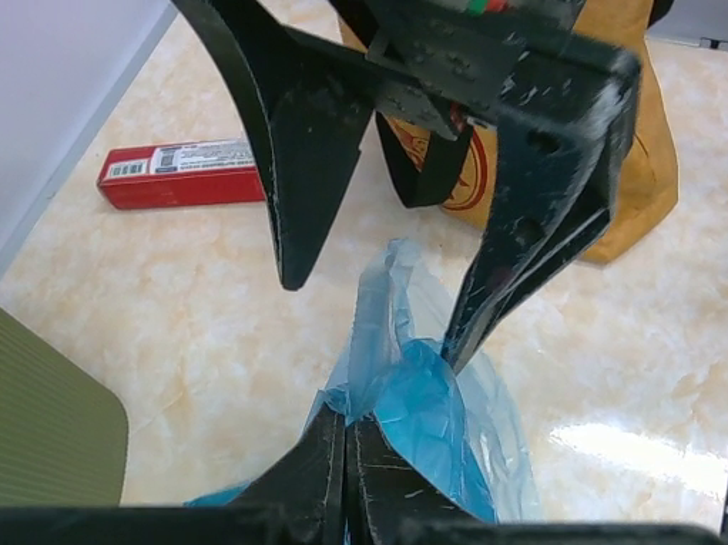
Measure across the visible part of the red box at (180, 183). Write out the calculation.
True span ≈ 6.0 cm
Endpoints: (177, 144), (182, 205)
Span in the image = √((182 - 177)² + (205 - 144)²) = 61 px
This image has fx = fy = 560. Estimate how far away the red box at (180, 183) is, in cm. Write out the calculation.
Depth = focal length · true span / span in the image = 560 · 6.0 / 61 = 55.1 cm
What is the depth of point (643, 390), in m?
0.459
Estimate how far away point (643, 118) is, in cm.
43.3
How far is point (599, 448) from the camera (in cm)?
44.7
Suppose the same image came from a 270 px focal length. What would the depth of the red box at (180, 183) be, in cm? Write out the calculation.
Depth = focal length · true span / span in the image = 270 · 6.0 / 61 = 26.6 cm
